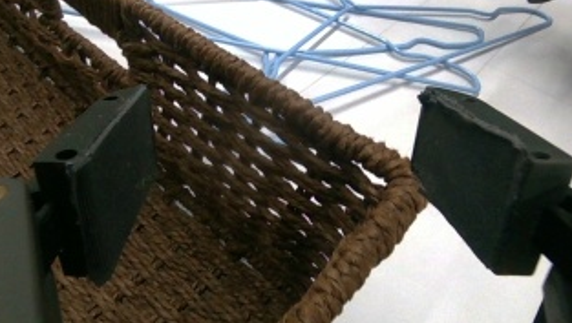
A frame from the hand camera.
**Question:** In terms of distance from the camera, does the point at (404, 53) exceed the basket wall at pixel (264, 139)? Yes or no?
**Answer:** yes

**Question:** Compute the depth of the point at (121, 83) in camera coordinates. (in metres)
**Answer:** 0.211 m

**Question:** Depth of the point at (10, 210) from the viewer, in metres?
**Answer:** 0.065 m

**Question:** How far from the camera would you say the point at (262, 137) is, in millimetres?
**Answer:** 154 mm

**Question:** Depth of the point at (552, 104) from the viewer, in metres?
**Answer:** 0.347 m

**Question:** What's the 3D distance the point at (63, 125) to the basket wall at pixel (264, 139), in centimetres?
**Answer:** 17.8 cm

